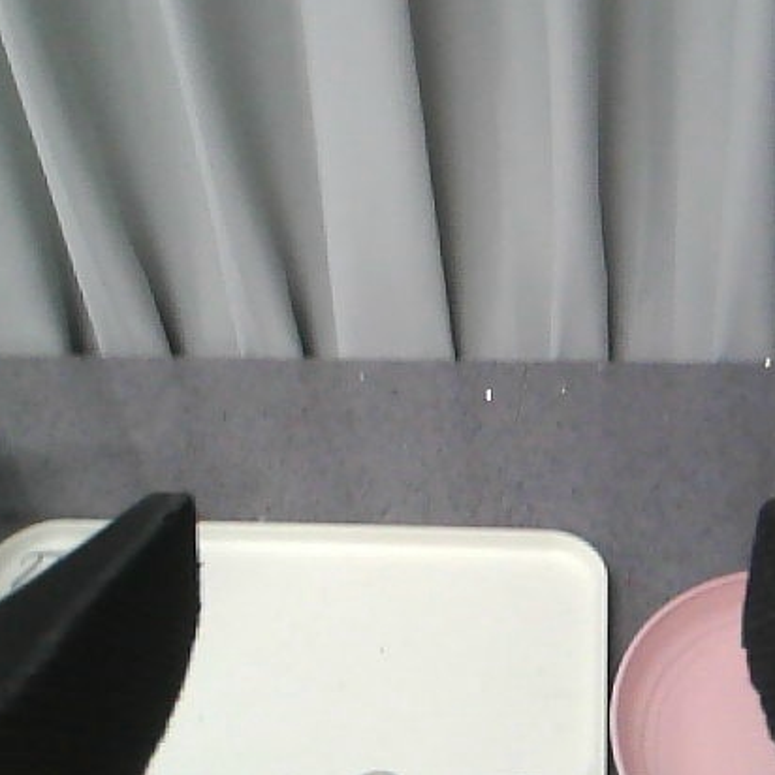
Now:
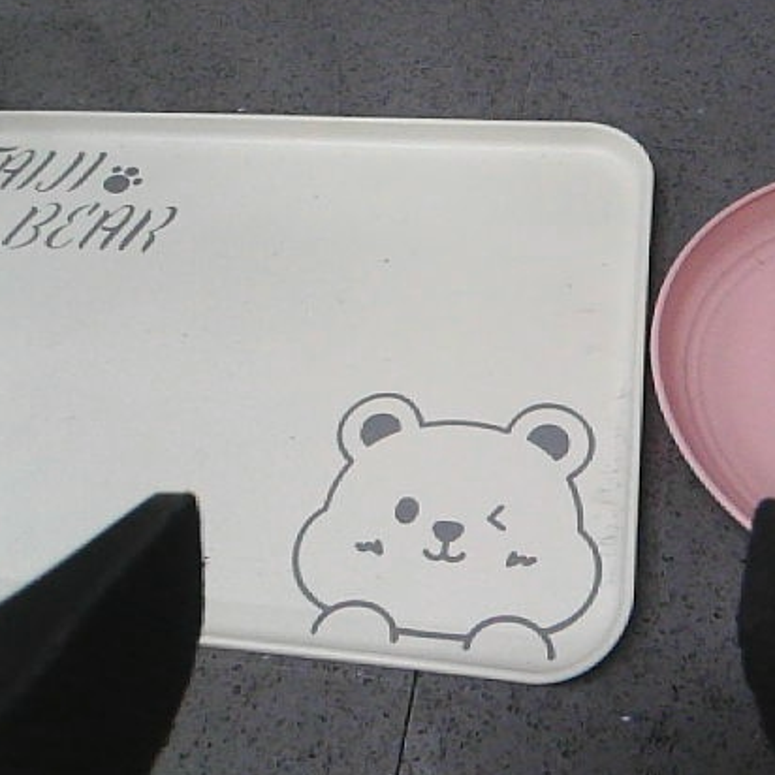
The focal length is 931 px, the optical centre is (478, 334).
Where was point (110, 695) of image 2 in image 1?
on the gripper
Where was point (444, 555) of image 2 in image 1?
out of view
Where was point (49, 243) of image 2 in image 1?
hidden
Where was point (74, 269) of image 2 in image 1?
hidden
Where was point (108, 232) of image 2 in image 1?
hidden
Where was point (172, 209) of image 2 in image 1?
hidden
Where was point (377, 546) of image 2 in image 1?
out of view
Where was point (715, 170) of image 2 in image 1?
[658, 573]
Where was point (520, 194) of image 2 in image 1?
[496, 592]
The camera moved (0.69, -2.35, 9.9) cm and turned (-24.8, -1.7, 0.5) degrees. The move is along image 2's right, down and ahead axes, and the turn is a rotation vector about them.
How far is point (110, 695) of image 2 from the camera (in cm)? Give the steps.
Match in image 1: it moves with the camera, so can't triangulate
Estimated depth: about 9.1 cm
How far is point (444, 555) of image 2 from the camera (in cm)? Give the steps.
Match in image 1: out of view, so can't triangulate
Estimated depth: about 35.1 cm
